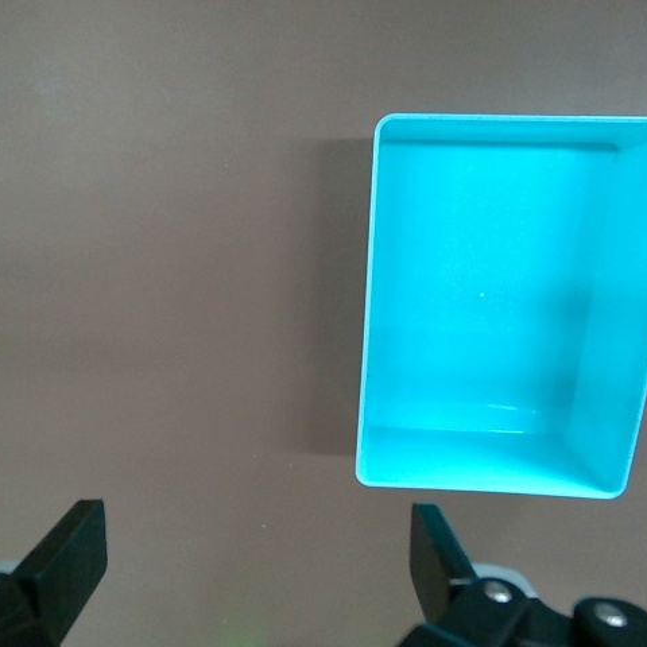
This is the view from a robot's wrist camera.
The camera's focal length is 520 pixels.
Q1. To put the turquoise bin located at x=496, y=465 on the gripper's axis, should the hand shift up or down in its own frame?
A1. Down.

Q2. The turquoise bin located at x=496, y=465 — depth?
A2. 19.7 inches.

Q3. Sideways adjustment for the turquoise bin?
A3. Right: 8.1 inches.

